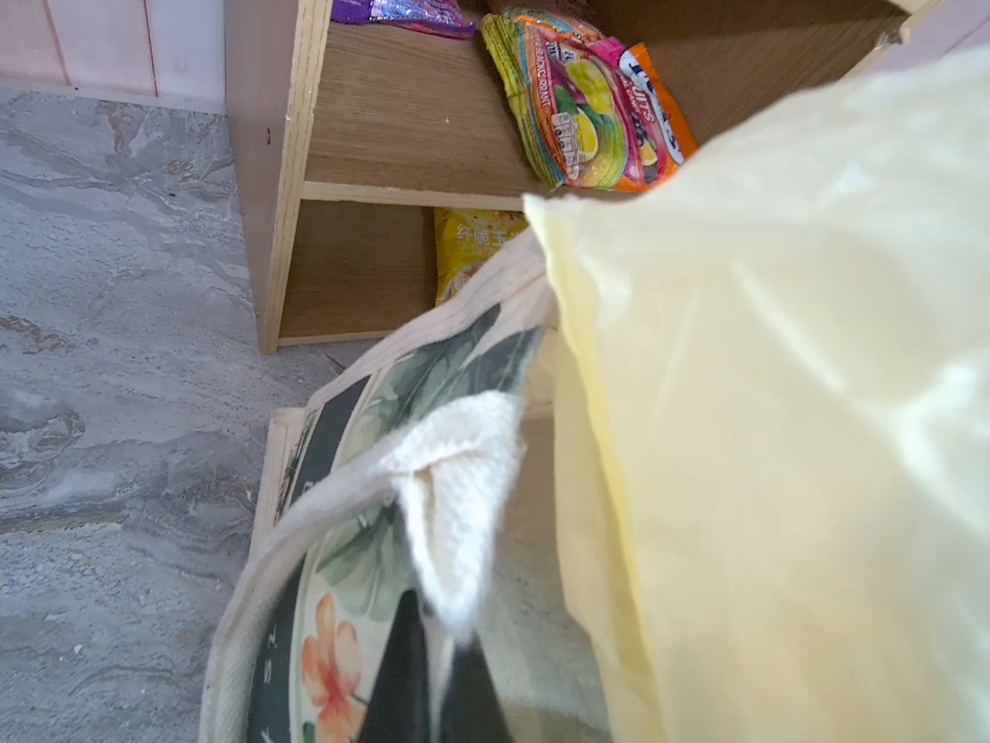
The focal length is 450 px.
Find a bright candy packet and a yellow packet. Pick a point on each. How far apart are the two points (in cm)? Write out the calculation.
Bright candy packet: at (606, 132), depth: about 29.1 cm
Yellow packet: at (472, 233), depth: about 44.2 cm
Difference across the image: about 7.7 cm
Depth difference = 44.2 - 29.1 = 15.1 cm
Distance = sqrt(difference across the image^2 + depth difference^2) = sqrt(7.7^2 + 15.1^2) = 16.9 cm
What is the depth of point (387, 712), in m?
0.062
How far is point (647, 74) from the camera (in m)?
0.366
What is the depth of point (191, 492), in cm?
29.9
